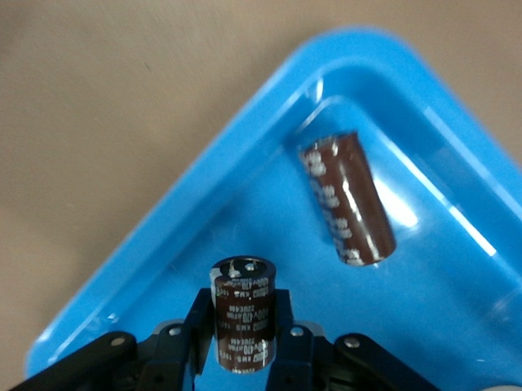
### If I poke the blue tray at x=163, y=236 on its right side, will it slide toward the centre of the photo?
no

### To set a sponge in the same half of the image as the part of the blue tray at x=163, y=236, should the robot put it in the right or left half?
left

